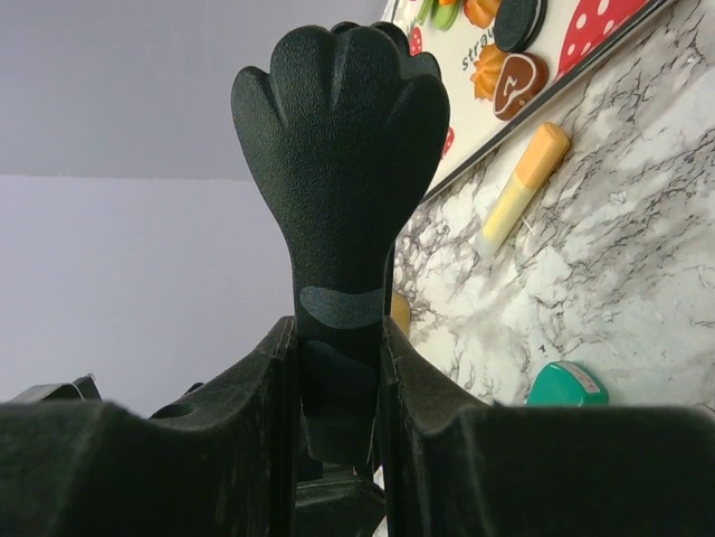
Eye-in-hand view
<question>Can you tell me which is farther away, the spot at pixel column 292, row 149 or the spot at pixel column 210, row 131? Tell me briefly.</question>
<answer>The spot at pixel column 210, row 131.</answer>
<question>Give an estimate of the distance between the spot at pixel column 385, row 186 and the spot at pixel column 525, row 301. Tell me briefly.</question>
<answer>10.3 inches or so.</answer>
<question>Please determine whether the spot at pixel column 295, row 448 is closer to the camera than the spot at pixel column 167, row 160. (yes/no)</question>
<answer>yes</answer>
